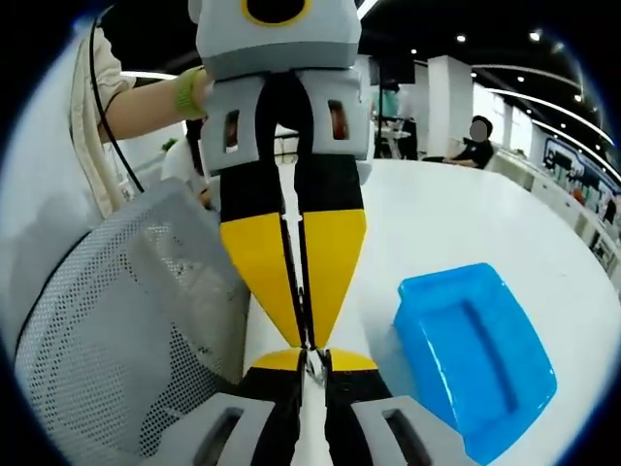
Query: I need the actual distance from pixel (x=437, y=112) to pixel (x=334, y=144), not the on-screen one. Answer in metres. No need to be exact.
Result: I get 4.10 metres.
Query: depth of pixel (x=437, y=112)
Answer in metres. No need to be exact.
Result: I'd say 2.56 metres.
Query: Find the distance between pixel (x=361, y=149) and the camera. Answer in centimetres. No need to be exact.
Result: 7 centimetres.
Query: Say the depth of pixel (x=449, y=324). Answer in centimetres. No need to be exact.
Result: 17 centimetres from the camera.
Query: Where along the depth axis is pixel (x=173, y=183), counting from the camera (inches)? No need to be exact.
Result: 7 inches.
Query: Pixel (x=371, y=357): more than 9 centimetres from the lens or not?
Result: Yes
